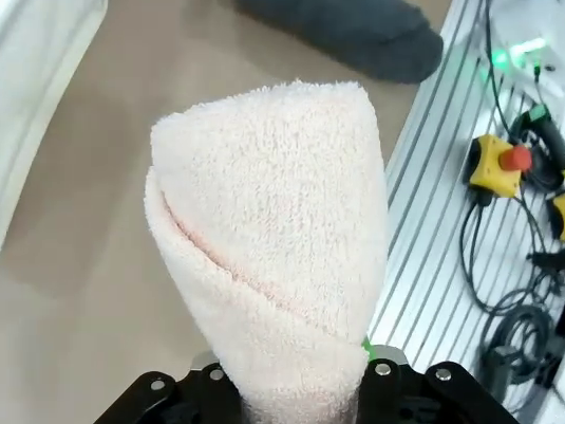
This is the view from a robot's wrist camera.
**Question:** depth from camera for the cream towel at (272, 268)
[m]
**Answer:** Approx. 0.082 m

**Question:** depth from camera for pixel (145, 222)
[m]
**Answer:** Approx. 0.319 m

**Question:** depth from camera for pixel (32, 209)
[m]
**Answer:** Approx. 0.297 m

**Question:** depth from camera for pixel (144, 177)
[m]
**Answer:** Approx. 0.319 m

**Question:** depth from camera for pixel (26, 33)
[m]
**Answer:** Approx. 0.209 m

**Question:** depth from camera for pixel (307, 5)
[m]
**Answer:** Approx. 0.291 m

